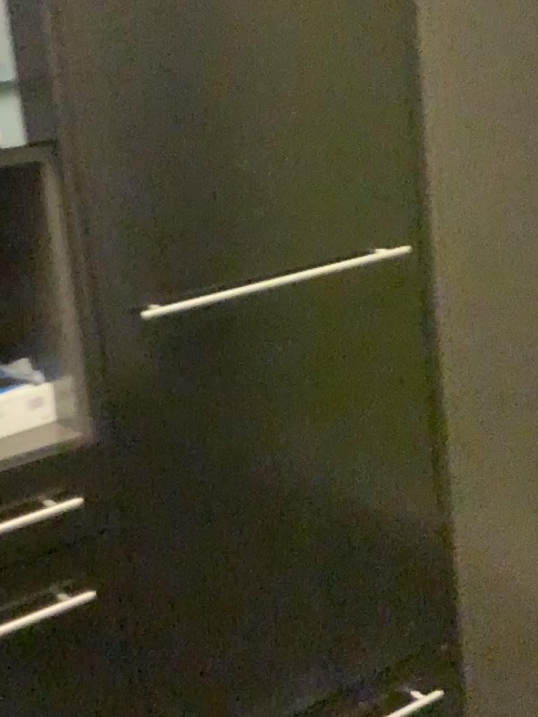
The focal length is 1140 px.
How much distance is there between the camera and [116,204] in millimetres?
1422

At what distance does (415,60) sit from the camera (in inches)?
65.4

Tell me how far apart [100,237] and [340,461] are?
0.53 metres

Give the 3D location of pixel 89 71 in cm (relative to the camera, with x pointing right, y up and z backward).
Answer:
(-22, 35, -136)

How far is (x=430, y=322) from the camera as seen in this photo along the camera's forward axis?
1774mm

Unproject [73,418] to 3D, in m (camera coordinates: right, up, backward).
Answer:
(-0.25, -0.08, -1.47)

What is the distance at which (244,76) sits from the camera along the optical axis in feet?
4.90

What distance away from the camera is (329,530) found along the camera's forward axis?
1.72 m

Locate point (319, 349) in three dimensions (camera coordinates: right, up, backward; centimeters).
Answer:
(7, 1, -165)

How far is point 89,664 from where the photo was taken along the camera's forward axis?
1521 millimetres

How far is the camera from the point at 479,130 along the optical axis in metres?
1.76

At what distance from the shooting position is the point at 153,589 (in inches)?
61.3

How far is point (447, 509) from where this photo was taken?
73.6 inches
